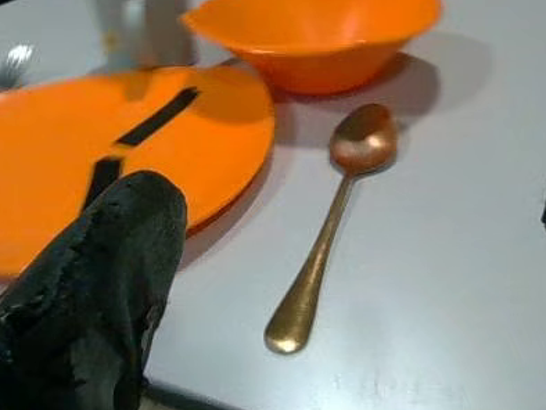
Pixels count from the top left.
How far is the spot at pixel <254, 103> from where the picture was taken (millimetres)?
Looks like 383 millimetres.
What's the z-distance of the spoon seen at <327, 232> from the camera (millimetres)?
Roughly 294 millimetres from the viewpoint.
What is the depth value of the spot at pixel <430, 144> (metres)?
It's about 0.355 metres away.
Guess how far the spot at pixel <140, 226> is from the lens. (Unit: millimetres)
It's about 87 millimetres away.
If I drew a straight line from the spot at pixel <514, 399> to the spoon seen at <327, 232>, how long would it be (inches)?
approx 4.7 inches
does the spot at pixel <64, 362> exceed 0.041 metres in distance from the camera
Yes
